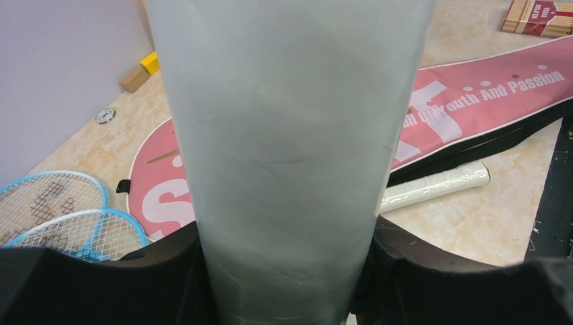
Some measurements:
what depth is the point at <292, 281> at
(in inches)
Close to 3.4 inches.
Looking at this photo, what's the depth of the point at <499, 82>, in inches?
Estimated at 15.3 inches.
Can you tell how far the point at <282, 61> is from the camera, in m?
About 0.054 meters.
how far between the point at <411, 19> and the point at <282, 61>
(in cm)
That's roughly 2.6 centimeters.
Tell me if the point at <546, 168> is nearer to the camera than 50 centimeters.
yes
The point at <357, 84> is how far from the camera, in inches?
I'd estimate 2.3 inches.
